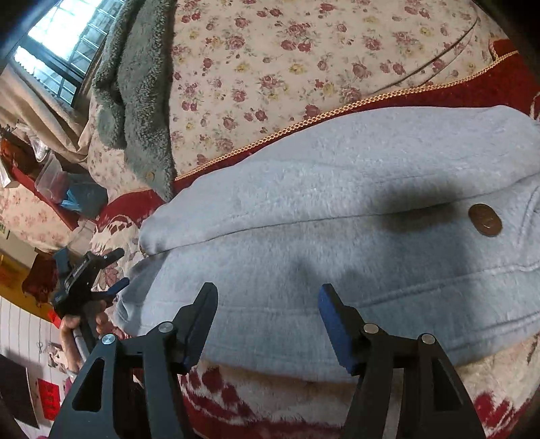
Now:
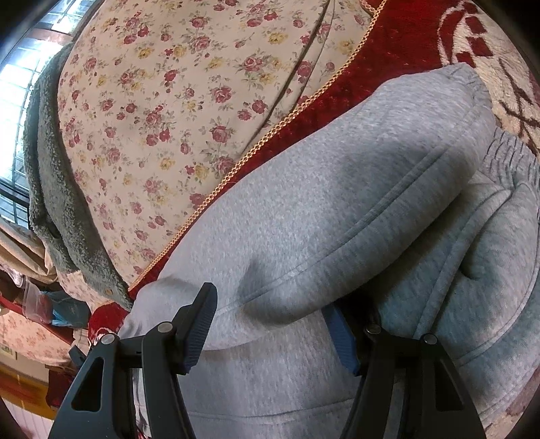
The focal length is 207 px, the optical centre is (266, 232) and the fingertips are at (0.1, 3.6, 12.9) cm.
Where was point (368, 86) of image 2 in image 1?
[477, 101]
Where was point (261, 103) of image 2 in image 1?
[401, 67]
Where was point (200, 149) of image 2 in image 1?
[338, 72]
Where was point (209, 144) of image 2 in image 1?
[347, 72]
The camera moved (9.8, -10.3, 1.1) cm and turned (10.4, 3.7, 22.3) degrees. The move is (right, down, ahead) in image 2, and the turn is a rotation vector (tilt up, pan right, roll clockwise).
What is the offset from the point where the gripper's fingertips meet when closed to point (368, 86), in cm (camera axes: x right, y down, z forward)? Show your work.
In image 1: (477, 101)
Lens distortion: too large to triangulate
Depth ≈ 18.9 cm
Right of the camera ≈ 12.9 cm
Down from the camera ≈ -18.4 cm
From the fingertips = (right, down, depth) − fingertips = (12.9, -18.4, 18.9) − (0.1, 3.6, 12.9) = (12.8, -22.0, 6.0) cm
Between the fingers? no
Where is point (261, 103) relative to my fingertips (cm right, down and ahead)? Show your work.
In image 1: (401, 67)
Lens distortion: too large to triangulate
Depth ≈ 24.3 cm
Right of the camera ≈ -0.7 cm
Down from the camera ≈ -17.7 cm
From the fingertips = (right, down, depth) − fingertips = (-0.7, -17.7, 24.3) − (0.1, 3.6, 12.9) = (-0.8, -21.3, 11.4) cm
Between the fingers? no
